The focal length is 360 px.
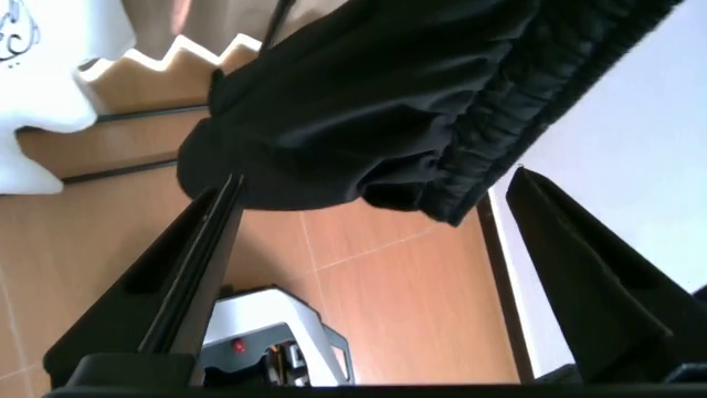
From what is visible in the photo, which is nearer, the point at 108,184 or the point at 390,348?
the point at 108,184

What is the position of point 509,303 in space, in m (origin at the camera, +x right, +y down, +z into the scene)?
(0.692, 0.460, 1.572)

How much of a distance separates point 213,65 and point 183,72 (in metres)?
0.100

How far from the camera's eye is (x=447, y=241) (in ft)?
5.063

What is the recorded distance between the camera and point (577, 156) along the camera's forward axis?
1.210 m

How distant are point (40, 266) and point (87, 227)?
0.148m

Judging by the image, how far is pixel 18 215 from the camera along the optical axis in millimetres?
960

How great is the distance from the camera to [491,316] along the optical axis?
158.4 cm

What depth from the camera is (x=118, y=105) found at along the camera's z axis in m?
1.085

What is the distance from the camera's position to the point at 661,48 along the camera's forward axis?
37.42 inches

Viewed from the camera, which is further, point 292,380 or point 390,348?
point 390,348

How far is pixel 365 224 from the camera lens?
1385mm

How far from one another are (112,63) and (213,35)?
1.071ft

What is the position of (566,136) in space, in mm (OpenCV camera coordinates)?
(734, -210, 1230)

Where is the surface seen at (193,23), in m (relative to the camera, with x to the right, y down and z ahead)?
(-0.460, -0.509, 1.051)

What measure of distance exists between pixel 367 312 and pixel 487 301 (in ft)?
1.967

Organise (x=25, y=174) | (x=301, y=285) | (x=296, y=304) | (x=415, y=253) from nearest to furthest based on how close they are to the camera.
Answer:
(x=25, y=174) → (x=296, y=304) → (x=301, y=285) → (x=415, y=253)

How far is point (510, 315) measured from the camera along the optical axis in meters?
1.575

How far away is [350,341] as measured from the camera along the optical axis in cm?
129.5

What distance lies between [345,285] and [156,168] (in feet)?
2.424

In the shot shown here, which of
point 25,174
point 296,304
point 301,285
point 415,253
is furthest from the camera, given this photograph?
point 415,253

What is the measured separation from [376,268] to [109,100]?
1.038 meters

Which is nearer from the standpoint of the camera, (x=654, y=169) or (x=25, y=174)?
(x=25, y=174)
